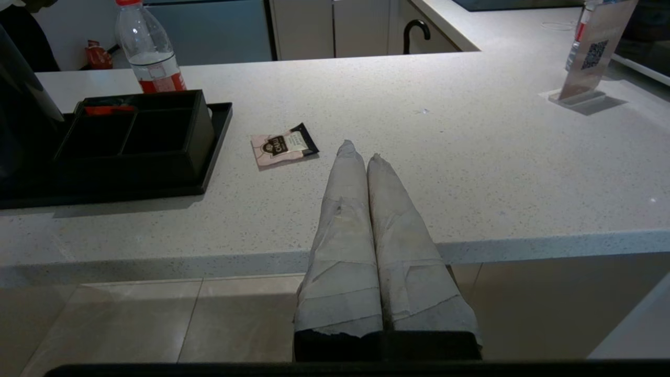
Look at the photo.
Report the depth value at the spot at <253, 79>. Somewhere near 72.9 cm.
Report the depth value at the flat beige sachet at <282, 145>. Somewhere near 51.7 cm.
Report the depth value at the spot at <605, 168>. Somewhere near 46.1 cm.
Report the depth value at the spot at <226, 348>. Somewhere near 121.0 cm.
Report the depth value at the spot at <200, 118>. Somewhere near 45.6 cm.
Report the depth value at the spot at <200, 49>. Somewhere near 200.1 cm.
